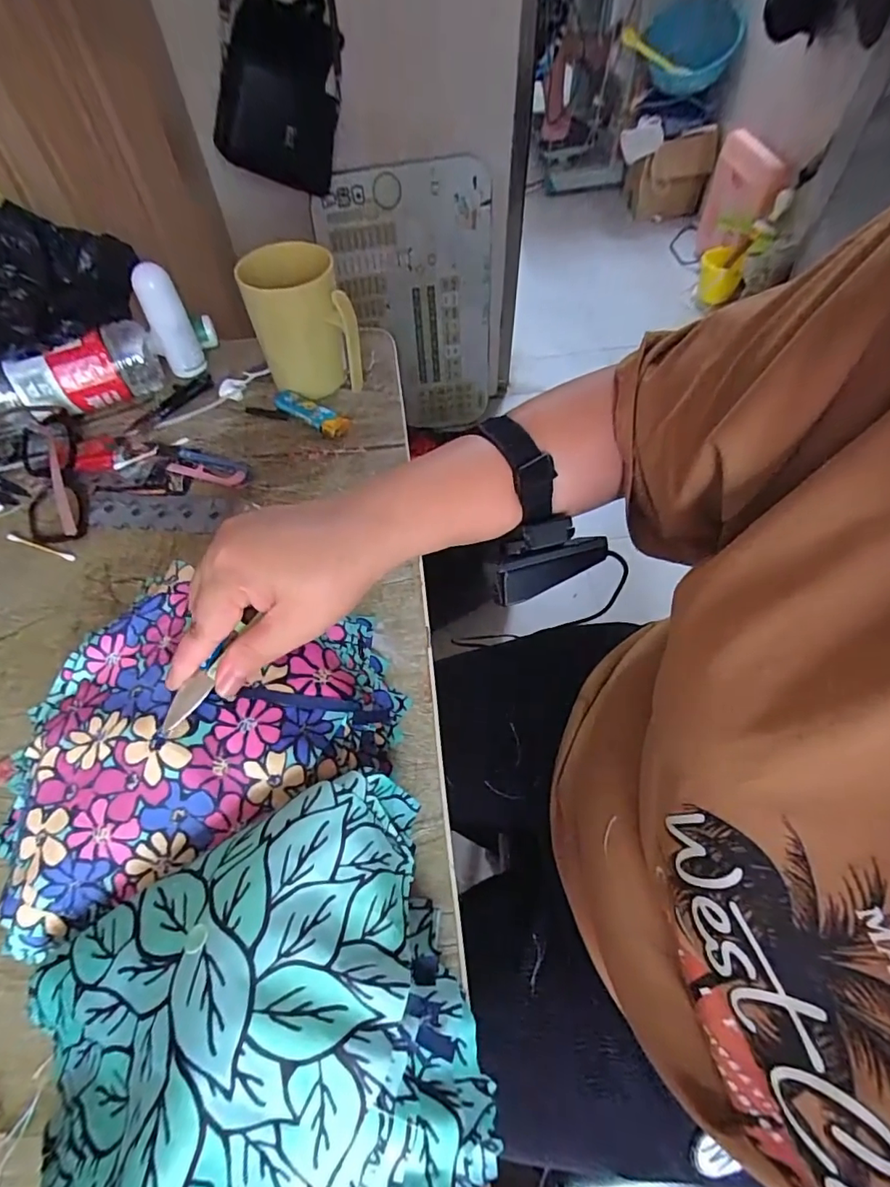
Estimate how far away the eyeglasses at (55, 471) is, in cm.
45.0
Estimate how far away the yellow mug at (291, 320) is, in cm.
48.6
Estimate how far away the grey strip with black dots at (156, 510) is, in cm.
44.3
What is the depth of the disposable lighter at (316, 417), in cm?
49.5
